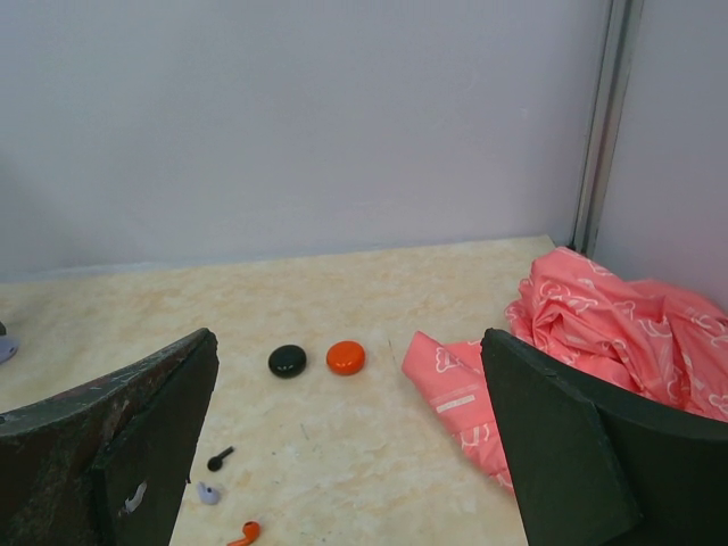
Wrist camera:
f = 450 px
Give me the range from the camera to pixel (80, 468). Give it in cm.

7.5 centimeters

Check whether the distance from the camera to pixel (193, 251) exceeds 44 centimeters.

yes

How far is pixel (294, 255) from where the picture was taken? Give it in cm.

81.0 centimeters

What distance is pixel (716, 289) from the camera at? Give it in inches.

17.8 inches

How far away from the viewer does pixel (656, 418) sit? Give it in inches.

3.0 inches

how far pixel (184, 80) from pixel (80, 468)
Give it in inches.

27.2 inches

